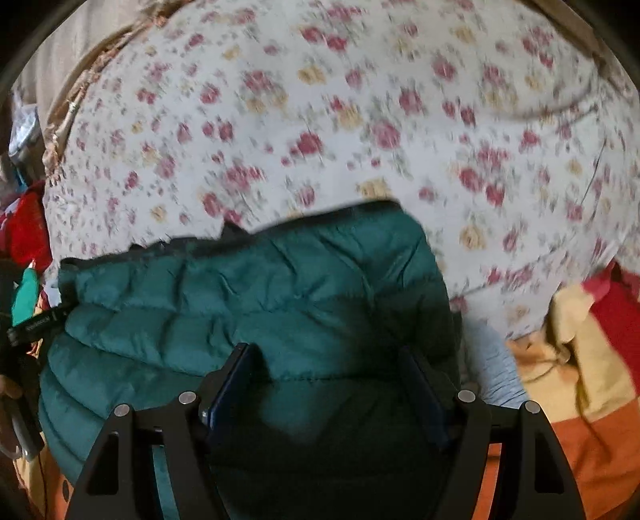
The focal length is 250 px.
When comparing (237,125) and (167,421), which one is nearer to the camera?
(167,421)

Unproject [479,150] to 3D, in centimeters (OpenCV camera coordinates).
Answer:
(15.7, -13.3, 18.5)

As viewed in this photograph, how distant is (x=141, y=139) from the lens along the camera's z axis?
229 millimetres

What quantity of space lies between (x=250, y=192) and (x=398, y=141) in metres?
0.152

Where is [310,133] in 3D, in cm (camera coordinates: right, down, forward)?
(-1.1, -14.6, 20.8)

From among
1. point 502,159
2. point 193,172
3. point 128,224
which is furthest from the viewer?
point 128,224

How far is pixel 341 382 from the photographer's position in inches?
4.28

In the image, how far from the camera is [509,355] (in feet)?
0.490

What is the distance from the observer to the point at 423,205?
198 millimetres

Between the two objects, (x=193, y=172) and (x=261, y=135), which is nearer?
(x=261, y=135)

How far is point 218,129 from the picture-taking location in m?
0.213

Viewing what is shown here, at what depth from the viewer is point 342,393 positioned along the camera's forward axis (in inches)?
4.08

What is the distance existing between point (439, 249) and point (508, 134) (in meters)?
0.170

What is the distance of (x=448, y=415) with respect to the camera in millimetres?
66

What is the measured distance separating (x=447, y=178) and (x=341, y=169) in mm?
100

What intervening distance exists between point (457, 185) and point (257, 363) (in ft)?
0.712

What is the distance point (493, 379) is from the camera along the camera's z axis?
14.0cm

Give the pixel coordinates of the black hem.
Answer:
(282,227)
